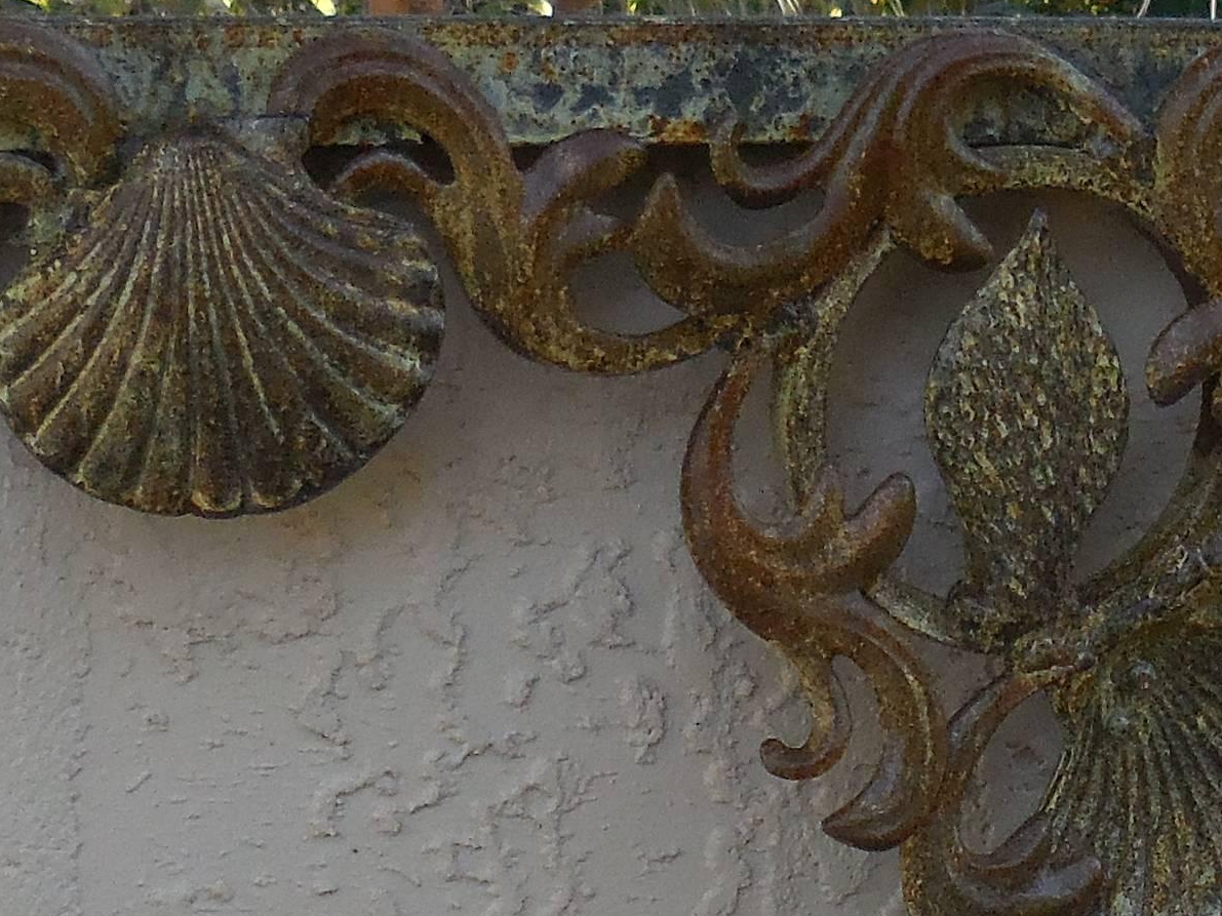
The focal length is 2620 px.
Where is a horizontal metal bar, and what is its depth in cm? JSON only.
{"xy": [828, 70], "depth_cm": 62.8}
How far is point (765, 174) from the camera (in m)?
0.629
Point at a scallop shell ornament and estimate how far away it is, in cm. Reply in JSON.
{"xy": [214, 332], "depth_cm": 60.3}
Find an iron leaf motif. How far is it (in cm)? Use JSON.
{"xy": [1024, 434], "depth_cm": 64.7}
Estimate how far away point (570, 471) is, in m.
0.668
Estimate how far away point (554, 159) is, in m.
0.614
